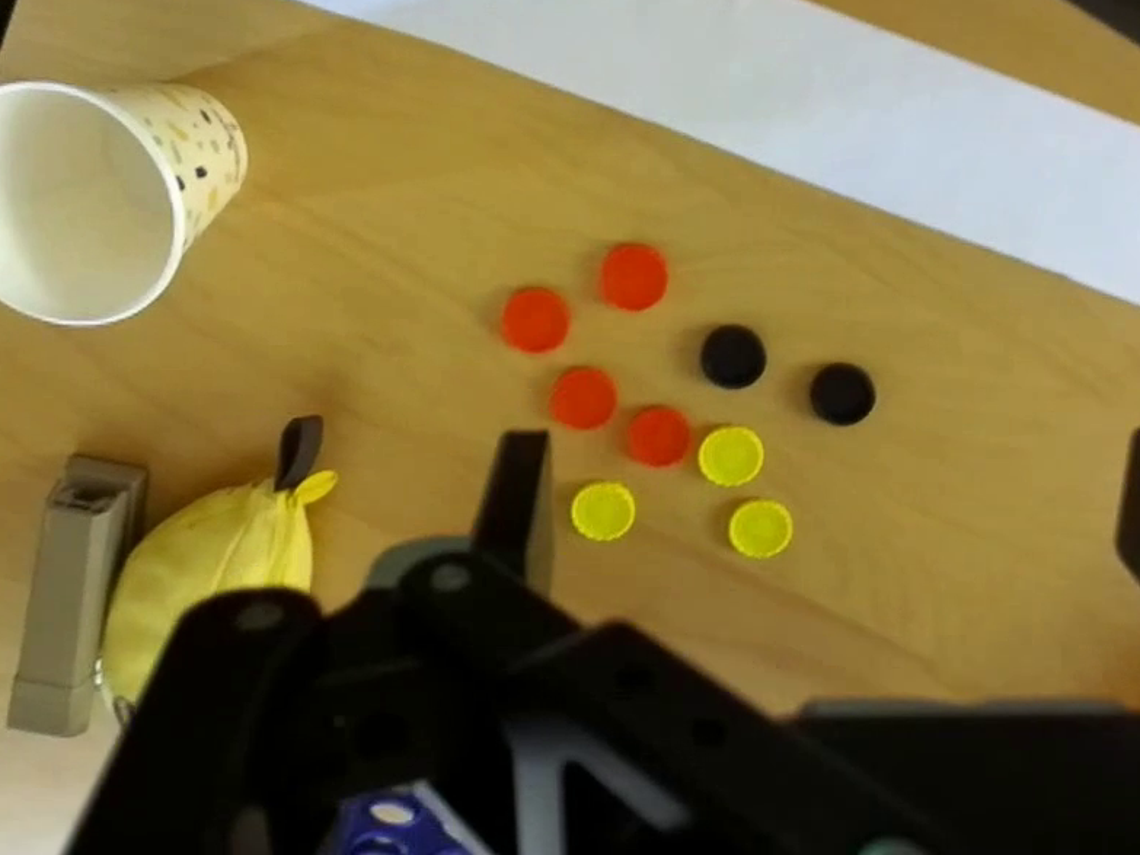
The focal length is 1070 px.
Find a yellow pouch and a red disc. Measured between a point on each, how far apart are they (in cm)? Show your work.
Yellow pouch: at (232, 544), depth ≈ 51.6 cm
Red disc: at (632, 277), depth ≈ 50.1 cm
Gap across the image ≈ 23.2 cm
Depth gap = 51.6 - 50.1 = 1.5 cm
Distance = sqrt(gap across the image^2 + depth gap^2) = sqrt(23.2^2 + 1.5^2) = 23.2 cm
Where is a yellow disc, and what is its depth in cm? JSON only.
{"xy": [762, 517], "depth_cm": 54.7}
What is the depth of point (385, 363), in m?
0.524
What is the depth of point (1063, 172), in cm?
48.4
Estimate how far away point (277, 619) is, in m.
0.107
